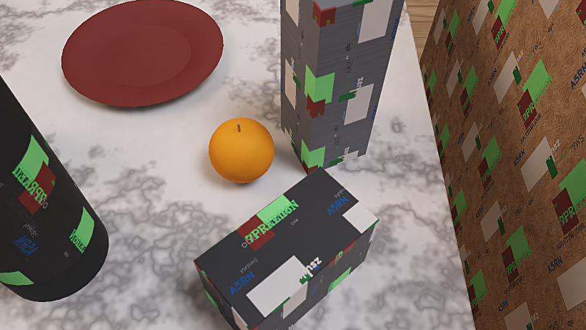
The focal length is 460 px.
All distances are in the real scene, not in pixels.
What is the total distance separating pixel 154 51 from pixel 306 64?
0.883 feet

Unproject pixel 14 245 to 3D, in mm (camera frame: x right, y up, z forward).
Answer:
(-184, -54, 305)

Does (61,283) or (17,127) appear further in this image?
(61,283)

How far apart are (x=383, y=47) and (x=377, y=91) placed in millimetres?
50

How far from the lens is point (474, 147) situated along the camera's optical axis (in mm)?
866

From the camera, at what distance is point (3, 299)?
38.2cm

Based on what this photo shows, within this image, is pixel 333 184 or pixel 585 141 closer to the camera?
pixel 333 184

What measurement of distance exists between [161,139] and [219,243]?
192 millimetres

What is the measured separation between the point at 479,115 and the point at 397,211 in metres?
0.49

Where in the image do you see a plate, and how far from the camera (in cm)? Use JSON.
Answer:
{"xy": [142, 52], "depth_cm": 54.8}

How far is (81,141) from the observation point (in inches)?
18.77

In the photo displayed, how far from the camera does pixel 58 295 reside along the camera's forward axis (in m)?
0.38

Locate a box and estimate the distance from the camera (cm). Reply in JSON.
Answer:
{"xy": [286, 257], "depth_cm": 32.4}

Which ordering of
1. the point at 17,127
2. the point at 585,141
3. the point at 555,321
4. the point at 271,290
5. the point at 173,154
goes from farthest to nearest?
the point at 555,321 → the point at 585,141 → the point at 173,154 → the point at 271,290 → the point at 17,127

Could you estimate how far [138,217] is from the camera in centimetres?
42.8

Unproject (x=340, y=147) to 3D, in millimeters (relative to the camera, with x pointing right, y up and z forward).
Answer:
(46, 17, 441)

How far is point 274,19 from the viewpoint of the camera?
59.4 centimetres

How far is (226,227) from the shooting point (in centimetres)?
42.4

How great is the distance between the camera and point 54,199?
1.030ft
